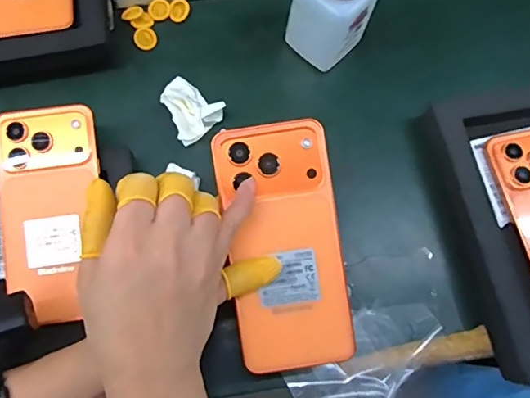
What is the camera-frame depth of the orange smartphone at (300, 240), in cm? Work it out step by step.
Edge pixels: (265, 124), (302, 368)
Physical size across the line of sight: about 16.5 cm
Size in pixels = sqrt((302 - 265)^2 + (368 - 124)^2) = 247 px
Focal length: about 490 px
Distance = focal length * physical size / size in pixels = 490 * 16.5 / 247 = 32.7 cm
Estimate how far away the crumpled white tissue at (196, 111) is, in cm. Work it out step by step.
Edge pixels: (168, 83), (209, 130)
Physical size across the line of sight: about 5.3 cm
Size in pixels = sqrt((209 - 168)^2 + (130 - 83)^2) = 62 px
Distance = focal length * physical size / size in pixels = 490 * 5.3 / 62 = 41.9 cm
